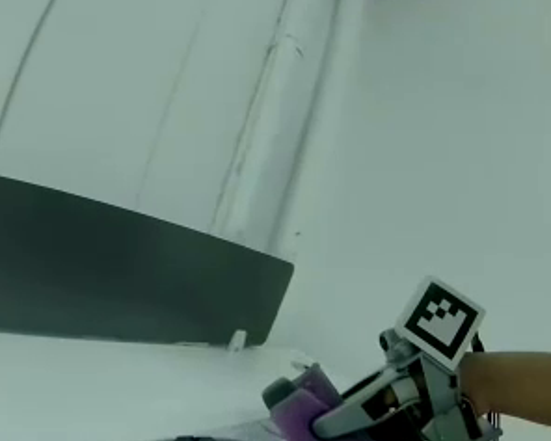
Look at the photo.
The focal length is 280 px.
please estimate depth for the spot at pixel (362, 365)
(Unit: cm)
74.4 cm

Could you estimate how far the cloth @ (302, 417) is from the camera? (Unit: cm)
24.4 cm

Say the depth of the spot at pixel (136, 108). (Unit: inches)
21.5 in

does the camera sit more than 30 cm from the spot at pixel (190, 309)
yes

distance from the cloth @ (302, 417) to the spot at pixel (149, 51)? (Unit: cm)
70.9 cm

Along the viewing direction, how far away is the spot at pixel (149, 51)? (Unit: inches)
21.8 in

